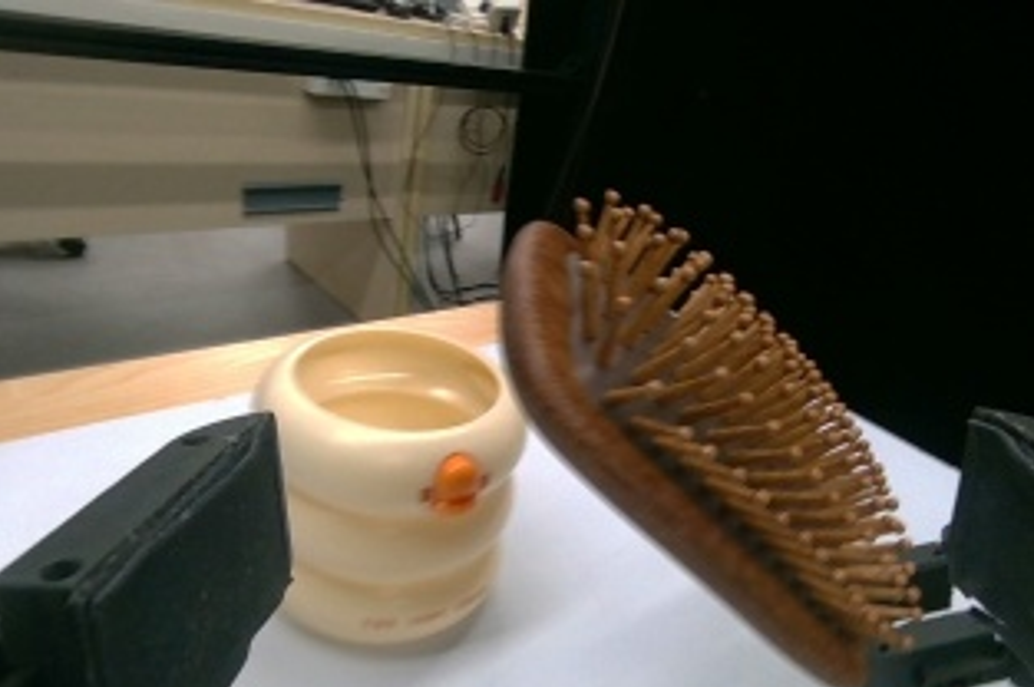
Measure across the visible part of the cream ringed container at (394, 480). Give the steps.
Actual size ≈ 12.7 cm
Edge pixels: (380, 325), (421, 643)
Size in pixels = √((421 - 380)² + (643 - 325)²) = 321 px
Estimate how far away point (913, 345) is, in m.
1.24
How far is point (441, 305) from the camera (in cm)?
183.3
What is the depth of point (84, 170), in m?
1.20
